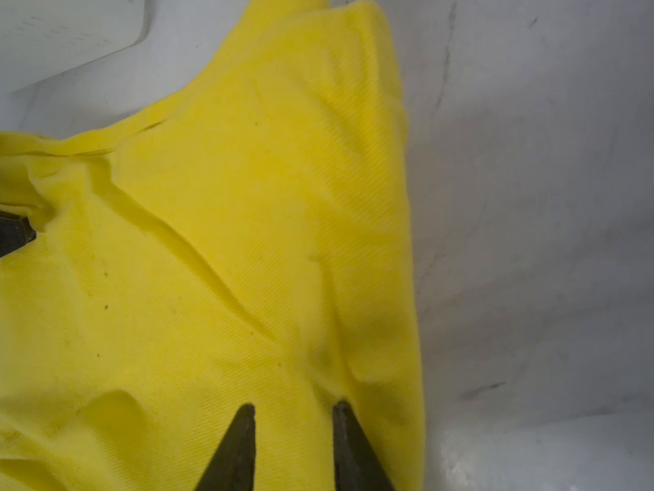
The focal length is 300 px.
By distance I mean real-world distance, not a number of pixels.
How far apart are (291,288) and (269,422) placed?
0.193ft

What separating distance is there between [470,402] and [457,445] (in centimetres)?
1.8

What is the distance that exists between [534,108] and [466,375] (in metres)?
0.096

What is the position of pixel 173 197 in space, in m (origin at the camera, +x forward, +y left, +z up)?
(0.156, 0.084, 0.025)

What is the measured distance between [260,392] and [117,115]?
216mm

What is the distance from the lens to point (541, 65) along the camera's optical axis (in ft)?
0.385

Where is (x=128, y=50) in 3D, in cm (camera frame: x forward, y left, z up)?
(21.0, 14.9, 13.7)

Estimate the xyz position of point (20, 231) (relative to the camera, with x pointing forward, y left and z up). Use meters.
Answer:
(0.189, 0.217, 0.010)

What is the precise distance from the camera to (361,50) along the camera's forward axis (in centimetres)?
10.9

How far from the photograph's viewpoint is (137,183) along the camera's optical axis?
0.170 meters

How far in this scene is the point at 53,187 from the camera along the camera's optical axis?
0.194m

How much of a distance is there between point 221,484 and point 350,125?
0.345 ft

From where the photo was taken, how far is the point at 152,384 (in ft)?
0.544

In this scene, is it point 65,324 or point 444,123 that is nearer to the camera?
point 444,123

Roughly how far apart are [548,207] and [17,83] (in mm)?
396

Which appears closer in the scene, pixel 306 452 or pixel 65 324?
pixel 306 452

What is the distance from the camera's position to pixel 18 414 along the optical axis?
0.661 feet

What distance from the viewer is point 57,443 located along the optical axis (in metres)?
0.185

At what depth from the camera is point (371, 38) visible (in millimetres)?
108

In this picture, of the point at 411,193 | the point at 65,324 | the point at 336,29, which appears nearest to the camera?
the point at 336,29

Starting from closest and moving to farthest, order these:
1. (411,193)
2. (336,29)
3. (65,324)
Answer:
(336,29) → (411,193) → (65,324)

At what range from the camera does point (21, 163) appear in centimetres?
20.0

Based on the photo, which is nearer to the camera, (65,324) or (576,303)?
(576,303)
